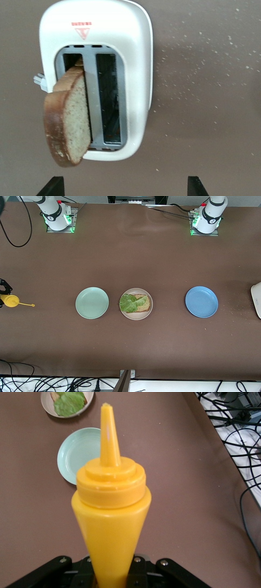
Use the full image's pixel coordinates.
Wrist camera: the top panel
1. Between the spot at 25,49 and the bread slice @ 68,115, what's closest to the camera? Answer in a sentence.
In the comparison between the spot at 25,49 and the bread slice @ 68,115, the closer to the camera is the bread slice @ 68,115.
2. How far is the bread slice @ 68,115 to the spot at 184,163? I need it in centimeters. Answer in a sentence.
A straight line from the bread slice @ 68,115 to the spot at 184,163 would be 34.8 centimeters long.
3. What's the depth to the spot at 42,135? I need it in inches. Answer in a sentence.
From where the picture was taken, the spot at 42,135 is about 20.2 inches away.
